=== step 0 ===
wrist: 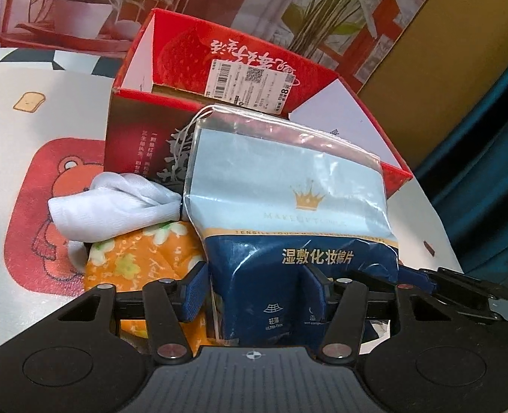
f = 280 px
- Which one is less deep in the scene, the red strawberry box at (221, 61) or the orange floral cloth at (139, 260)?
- The orange floral cloth
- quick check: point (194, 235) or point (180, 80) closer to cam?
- Point (194, 235)
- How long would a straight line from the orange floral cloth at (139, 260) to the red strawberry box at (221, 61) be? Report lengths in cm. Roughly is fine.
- 30 cm
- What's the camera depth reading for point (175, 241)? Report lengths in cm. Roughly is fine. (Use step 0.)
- 19 cm
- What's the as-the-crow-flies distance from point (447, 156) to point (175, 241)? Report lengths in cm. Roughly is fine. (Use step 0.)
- 79 cm
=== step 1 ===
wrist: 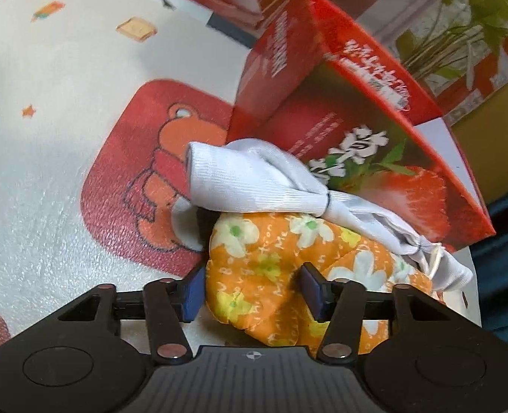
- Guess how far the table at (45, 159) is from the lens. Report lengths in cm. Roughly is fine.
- 12 cm
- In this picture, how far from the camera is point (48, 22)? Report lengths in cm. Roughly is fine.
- 16 cm
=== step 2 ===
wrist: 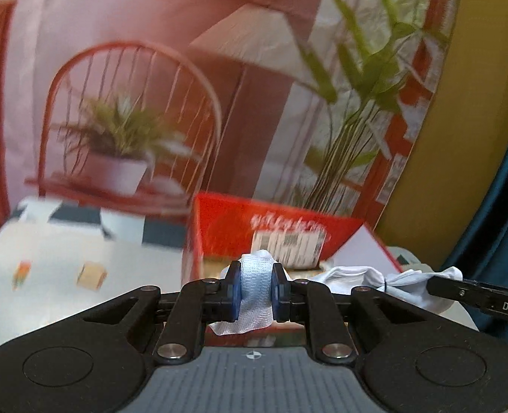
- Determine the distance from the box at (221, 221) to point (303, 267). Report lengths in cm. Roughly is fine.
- 18 cm
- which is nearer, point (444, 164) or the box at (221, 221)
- The box at (221, 221)
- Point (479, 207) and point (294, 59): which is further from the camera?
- Point (479, 207)
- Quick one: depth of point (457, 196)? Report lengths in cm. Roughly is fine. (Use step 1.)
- 18 cm
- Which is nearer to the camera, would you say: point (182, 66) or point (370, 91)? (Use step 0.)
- Point (182, 66)
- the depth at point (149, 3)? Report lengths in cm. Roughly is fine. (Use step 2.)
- 43 cm
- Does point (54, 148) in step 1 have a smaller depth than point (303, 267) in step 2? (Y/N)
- Y
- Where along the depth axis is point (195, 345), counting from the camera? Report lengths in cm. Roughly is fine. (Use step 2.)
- 6 cm
